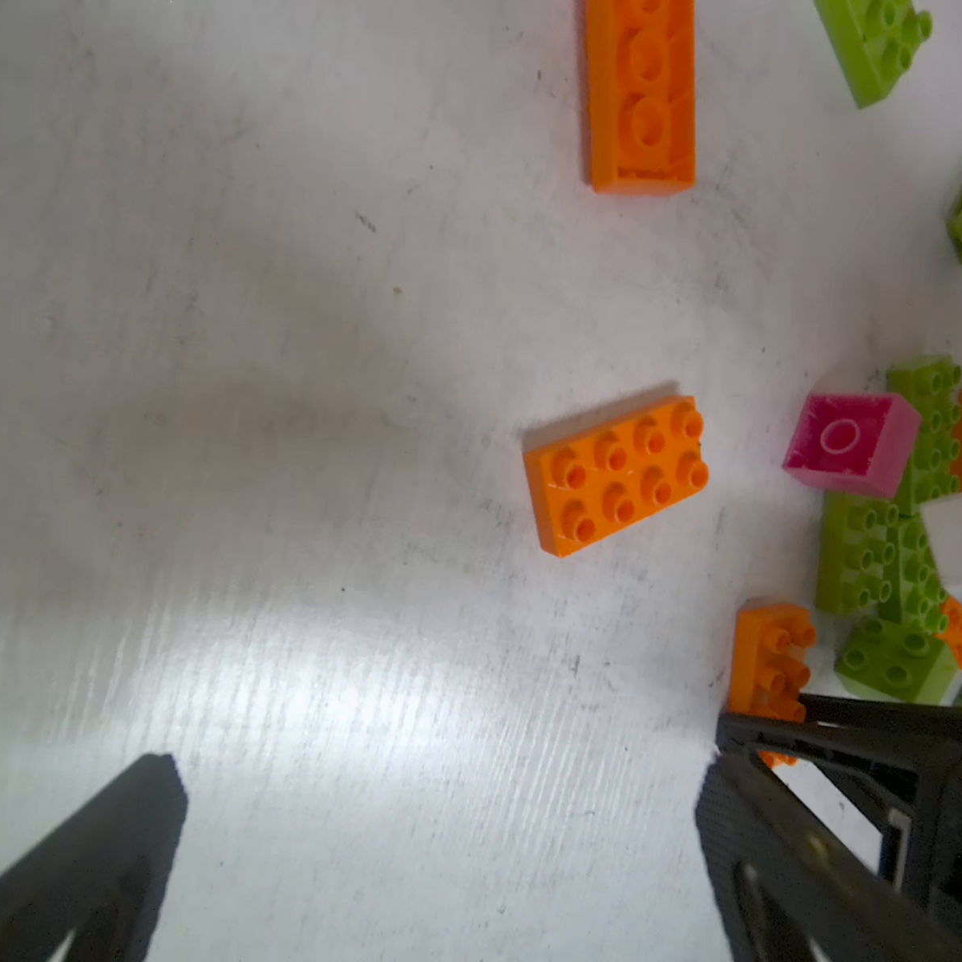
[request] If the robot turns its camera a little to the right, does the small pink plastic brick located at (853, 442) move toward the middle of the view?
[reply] Yes.
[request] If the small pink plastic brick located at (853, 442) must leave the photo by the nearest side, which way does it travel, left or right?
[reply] Right.
